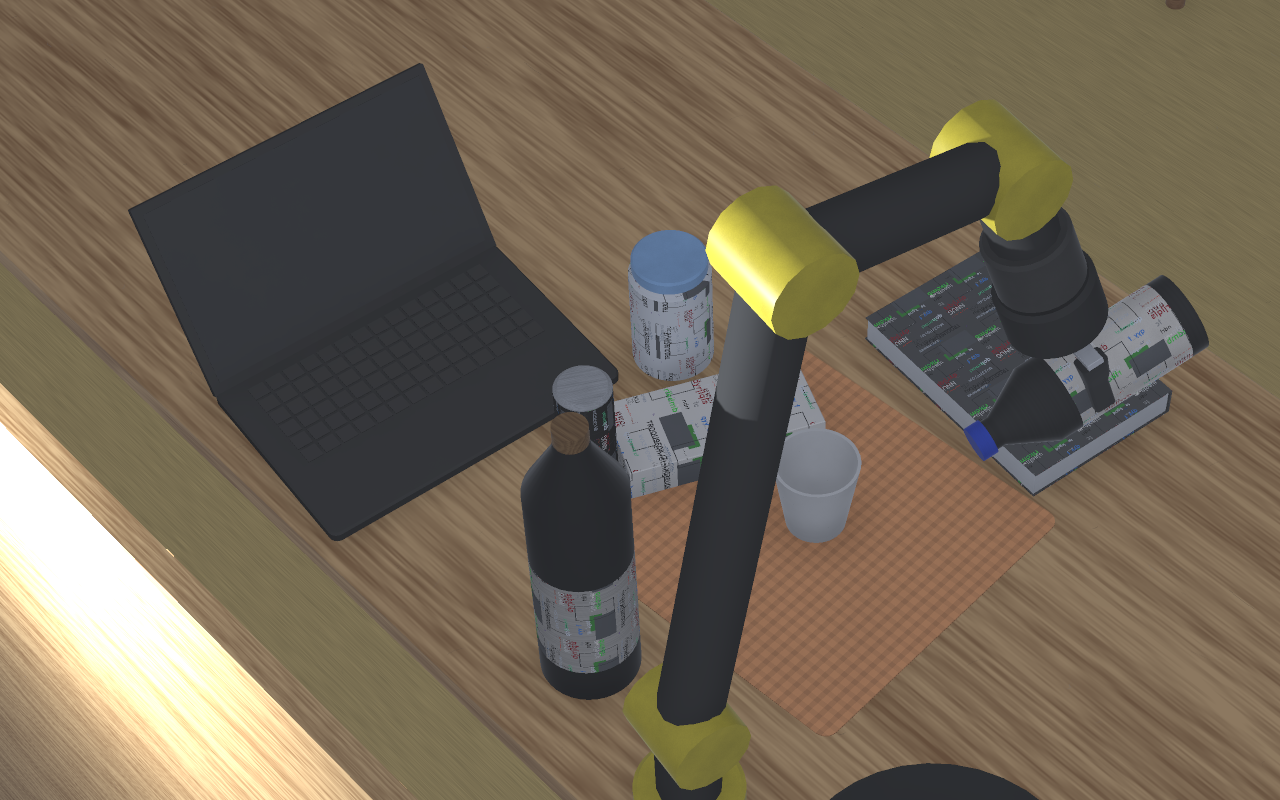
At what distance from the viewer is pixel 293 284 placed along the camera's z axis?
2496 mm

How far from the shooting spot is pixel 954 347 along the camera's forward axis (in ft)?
8.063

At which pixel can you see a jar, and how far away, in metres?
[671,305], 2.397 metres

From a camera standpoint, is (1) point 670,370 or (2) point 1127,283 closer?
(1) point 670,370

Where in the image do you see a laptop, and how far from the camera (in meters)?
[359,305], 2.532 meters

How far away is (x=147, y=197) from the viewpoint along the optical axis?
8.762 ft

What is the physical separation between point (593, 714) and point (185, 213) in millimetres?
610

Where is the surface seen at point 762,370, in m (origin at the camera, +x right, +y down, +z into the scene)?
(0.083, -0.020, 1.789)

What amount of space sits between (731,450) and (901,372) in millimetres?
662

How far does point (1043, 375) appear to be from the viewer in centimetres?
205.4

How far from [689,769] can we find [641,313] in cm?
51.8

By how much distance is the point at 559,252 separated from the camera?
2.598m

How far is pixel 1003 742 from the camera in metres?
2.210

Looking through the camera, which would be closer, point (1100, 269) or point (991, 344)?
point (991, 344)

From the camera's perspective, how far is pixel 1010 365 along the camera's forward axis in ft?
8.007

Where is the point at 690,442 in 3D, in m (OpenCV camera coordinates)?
(0.046, 0.038, 2.386)

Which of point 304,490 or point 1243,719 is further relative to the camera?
point 304,490

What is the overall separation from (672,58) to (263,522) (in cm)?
87.3

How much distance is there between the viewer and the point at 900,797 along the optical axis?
215.2 cm
